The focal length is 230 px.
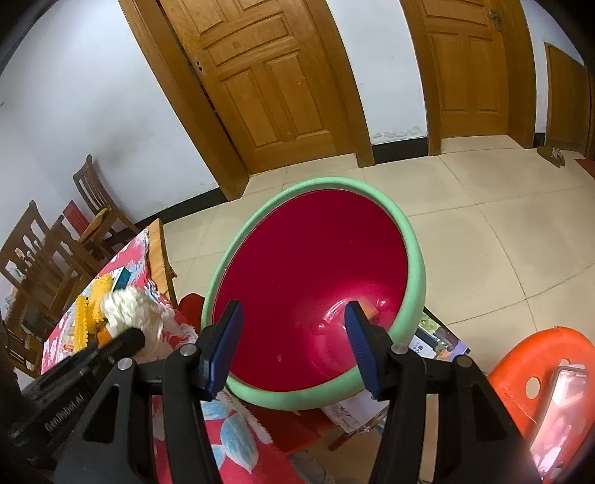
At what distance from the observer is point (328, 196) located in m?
0.27

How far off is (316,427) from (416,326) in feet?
0.93

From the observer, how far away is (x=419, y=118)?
97.6cm

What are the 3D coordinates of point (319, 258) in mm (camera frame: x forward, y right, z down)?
(364, 40, 18)

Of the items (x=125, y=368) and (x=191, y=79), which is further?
(x=191, y=79)

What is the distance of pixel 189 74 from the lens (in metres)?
1.01

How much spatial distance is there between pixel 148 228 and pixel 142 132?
1.24 metres

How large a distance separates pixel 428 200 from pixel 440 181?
0.17 meters

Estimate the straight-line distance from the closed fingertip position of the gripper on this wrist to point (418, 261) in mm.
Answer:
103

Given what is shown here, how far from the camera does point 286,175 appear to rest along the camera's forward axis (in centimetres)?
147.6

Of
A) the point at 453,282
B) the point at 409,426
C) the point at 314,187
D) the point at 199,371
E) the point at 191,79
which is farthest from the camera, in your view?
the point at 191,79

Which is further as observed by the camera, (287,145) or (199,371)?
(287,145)

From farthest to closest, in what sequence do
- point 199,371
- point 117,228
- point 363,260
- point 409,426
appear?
point 117,228
point 363,260
point 199,371
point 409,426

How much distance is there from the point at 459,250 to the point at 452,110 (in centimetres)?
102.5

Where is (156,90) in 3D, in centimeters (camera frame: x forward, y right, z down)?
(91.9, -80.8, -91.3)

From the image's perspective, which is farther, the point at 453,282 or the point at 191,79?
the point at 191,79

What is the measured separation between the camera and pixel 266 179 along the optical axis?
5.012ft

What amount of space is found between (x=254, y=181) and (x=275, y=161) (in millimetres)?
203

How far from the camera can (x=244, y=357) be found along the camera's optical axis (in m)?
0.26

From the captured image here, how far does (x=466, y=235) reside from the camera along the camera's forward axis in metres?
0.73

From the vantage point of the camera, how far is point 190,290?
1089 mm

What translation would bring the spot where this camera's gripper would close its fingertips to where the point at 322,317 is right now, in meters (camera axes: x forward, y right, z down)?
(0.287, 0.050, 0.095)

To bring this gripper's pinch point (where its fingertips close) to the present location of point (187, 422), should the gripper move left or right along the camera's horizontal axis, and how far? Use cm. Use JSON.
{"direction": "left", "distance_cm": 3.1}

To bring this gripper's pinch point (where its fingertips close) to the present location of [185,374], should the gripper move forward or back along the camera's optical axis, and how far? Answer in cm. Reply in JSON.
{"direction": "back", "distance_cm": 6.7}

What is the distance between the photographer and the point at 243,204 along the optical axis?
142.5cm

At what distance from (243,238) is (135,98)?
143.8cm

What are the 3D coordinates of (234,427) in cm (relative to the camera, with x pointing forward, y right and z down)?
(12.4, -4.4, 13.1)
